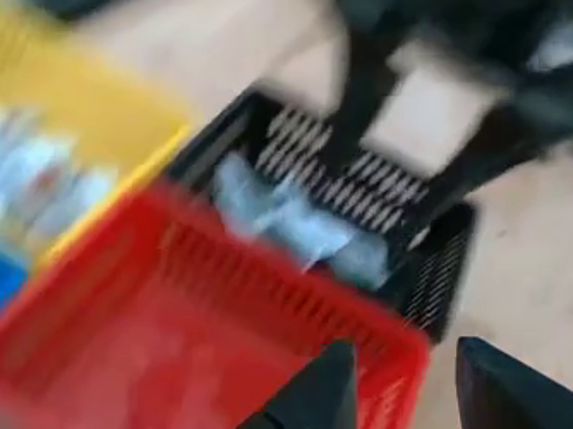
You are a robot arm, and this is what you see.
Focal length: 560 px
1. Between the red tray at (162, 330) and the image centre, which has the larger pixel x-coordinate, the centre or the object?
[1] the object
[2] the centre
[2] the centre
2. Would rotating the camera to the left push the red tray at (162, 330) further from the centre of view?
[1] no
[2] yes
[1] no
